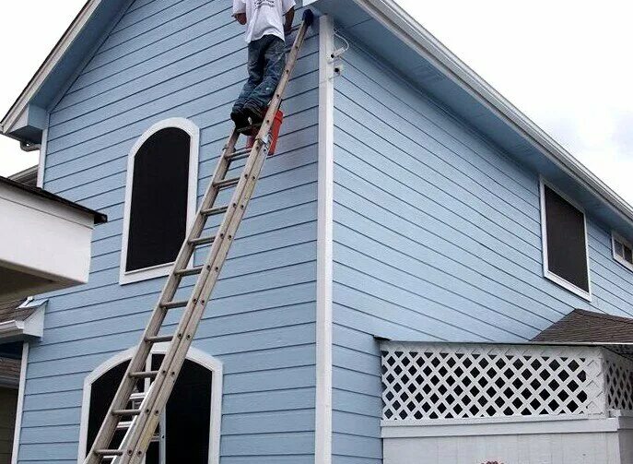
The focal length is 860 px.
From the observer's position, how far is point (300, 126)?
308 inches

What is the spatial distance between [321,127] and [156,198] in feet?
7.10

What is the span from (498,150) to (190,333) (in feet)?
20.3

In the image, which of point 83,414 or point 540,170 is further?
point 540,170

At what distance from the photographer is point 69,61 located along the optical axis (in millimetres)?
10156

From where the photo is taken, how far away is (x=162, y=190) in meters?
8.84

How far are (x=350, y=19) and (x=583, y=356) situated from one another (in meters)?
3.65

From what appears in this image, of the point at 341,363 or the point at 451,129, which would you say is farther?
the point at 451,129

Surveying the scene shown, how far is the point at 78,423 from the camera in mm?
8750

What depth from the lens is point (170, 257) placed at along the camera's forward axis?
27.9ft

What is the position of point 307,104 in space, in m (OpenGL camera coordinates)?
(-0.08, 1.15, -7.83)

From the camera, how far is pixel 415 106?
9.14m

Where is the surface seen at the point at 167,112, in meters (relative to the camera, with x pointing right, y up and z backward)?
(-1.58, 1.27, -9.17)

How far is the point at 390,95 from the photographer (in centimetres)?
873

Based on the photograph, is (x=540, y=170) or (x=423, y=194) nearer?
(x=423, y=194)

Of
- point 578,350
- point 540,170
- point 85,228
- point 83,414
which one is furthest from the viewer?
point 540,170

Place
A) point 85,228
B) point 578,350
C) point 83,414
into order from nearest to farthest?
point 85,228 < point 578,350 < point 83,414

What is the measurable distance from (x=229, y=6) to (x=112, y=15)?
6.05 ft

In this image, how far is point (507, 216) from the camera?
10633 millimetres

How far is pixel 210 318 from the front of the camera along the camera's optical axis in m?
7.94

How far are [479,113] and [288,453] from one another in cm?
466

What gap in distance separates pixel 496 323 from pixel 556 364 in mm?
2505

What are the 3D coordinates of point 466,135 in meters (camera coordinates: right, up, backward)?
(1.75, 1.13, -10.06)
